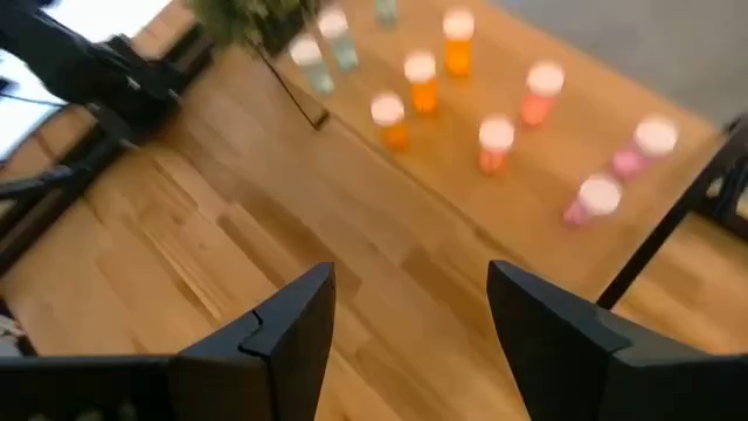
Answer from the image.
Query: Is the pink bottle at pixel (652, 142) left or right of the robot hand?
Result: right
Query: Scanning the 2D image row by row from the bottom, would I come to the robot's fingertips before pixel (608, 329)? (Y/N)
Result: N
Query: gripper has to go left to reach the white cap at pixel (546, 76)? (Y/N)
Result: N
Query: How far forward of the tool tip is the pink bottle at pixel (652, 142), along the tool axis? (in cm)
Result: 17.4 cm
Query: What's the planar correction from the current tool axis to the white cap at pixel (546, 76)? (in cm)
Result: right 11.9 cm, up 5.0 cm
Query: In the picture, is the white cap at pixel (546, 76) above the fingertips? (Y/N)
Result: Y
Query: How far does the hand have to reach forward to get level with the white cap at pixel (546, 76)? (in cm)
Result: 22.2 cm
